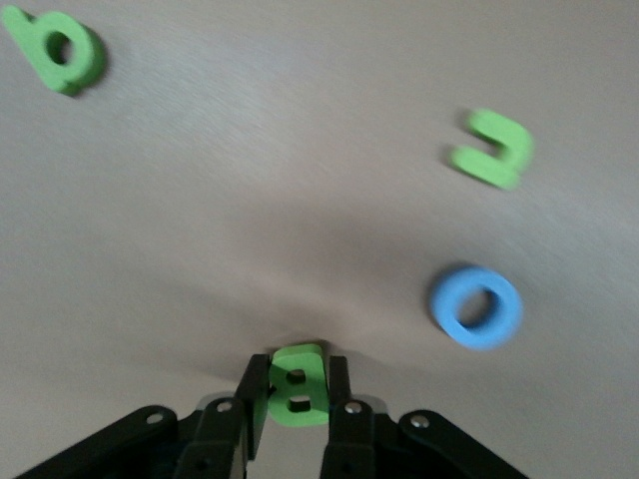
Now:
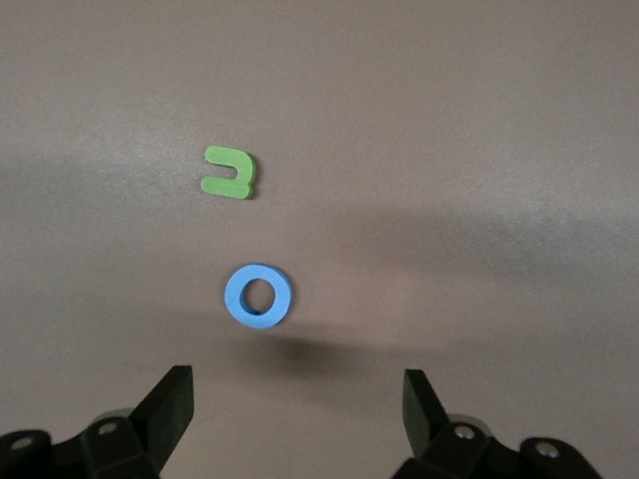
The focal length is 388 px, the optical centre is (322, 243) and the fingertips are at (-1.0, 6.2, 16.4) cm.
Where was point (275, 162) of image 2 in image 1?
[550, 152]
